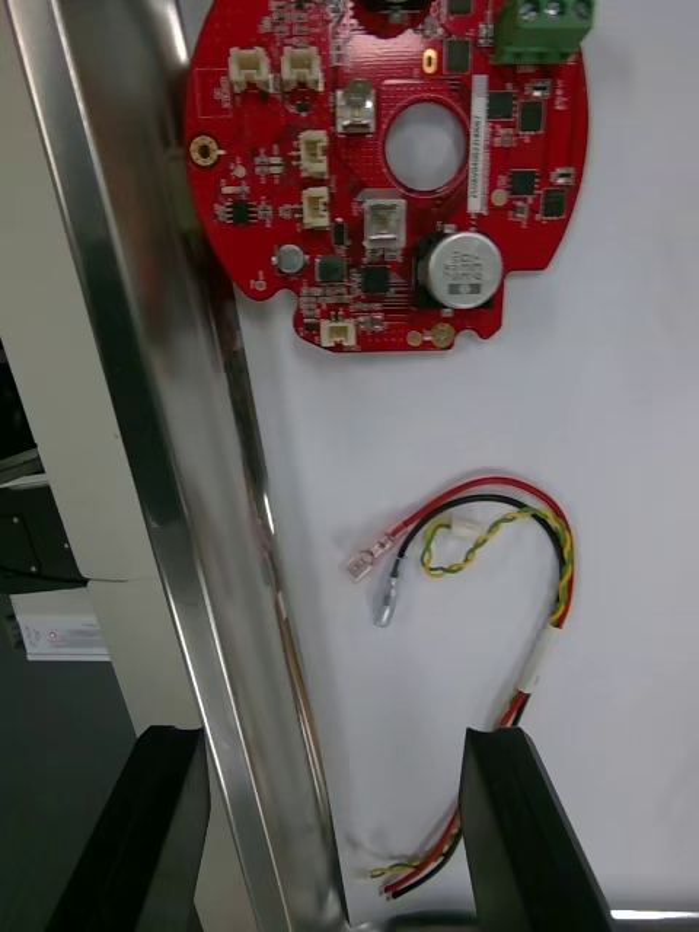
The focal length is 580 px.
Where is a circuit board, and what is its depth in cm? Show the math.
Location: (287, 134)
Edge pixels: (190, 176), (581, 176)
Size in the image = 581 - 190 = 391 px
Physical size ~ 9.0 cm
Depth = focal length * physical size / size in the image = 580 * 9.0 / 391 = 13.4 cm
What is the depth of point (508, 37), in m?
0.12
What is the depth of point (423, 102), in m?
0.13
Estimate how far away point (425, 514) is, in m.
0.16
